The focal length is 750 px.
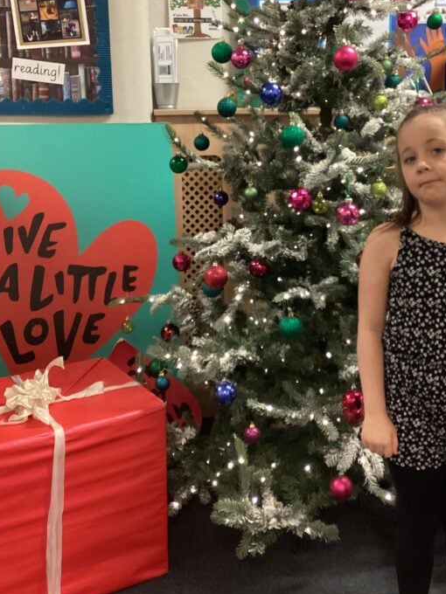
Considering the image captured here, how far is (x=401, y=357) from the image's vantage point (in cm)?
144

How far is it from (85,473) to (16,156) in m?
1.11

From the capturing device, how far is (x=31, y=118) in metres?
2.44

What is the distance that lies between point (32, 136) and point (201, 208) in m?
0.61

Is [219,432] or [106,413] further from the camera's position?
[219,432]

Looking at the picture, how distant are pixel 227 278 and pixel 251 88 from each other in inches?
19.2

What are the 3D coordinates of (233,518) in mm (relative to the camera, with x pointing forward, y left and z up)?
(1888, -26, -546)

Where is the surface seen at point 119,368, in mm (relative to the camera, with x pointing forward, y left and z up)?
(2346, 321, -219)

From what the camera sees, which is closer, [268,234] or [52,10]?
[268,234]

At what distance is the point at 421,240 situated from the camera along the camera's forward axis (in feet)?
4.51

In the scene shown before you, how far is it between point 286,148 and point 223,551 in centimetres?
110

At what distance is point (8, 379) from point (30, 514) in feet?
1.44

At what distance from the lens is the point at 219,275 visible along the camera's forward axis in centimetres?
185

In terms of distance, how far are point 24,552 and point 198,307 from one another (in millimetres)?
766

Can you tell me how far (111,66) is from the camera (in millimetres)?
2412

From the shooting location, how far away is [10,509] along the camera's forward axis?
5.71ft

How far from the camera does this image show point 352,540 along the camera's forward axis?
2124 mm

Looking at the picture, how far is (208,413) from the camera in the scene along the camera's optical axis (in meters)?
2.72

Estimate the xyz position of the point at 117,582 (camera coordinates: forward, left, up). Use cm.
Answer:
(193, 26, -71)

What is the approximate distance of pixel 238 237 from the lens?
1875mm
